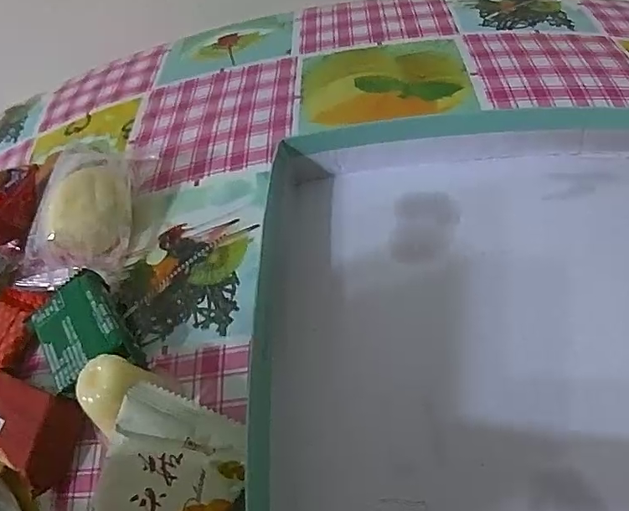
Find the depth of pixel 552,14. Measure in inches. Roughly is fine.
15 inches.
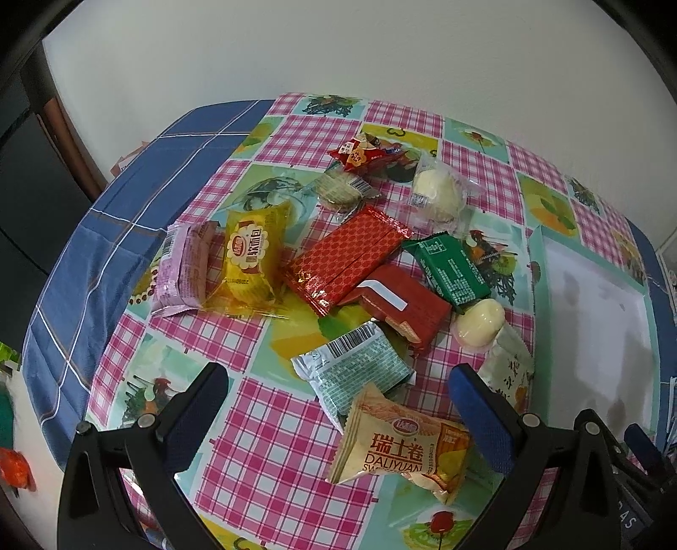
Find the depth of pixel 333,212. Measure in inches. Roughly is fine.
11 inches.
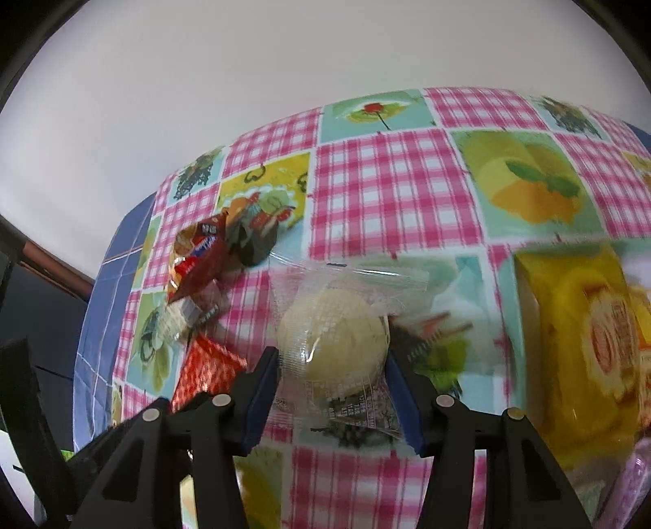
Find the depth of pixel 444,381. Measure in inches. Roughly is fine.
5 inches.
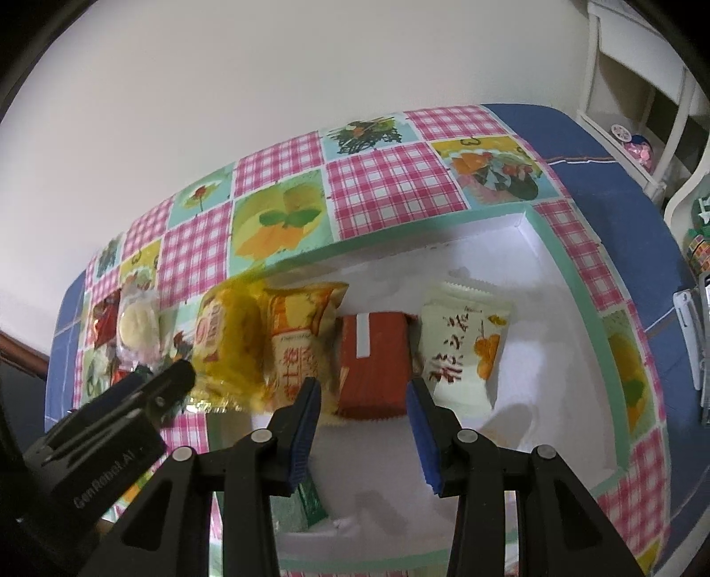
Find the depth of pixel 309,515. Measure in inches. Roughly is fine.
5 inches.
